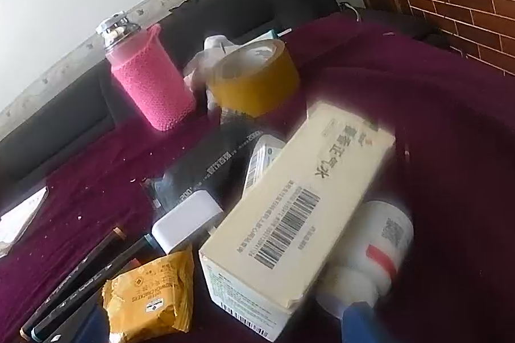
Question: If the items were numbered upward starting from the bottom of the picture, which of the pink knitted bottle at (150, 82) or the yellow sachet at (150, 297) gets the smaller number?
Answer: the yellow sachet

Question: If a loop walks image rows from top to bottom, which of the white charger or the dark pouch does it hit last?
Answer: the white charger

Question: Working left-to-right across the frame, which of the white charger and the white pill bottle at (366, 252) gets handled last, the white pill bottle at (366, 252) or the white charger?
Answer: the white pill bottle

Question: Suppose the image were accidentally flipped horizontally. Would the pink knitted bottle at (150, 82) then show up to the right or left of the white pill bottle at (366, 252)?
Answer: right

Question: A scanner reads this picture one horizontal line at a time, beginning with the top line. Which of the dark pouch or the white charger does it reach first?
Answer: the dark pouch

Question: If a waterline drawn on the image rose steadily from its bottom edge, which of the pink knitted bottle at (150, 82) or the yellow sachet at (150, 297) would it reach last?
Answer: the pink knitted bottle

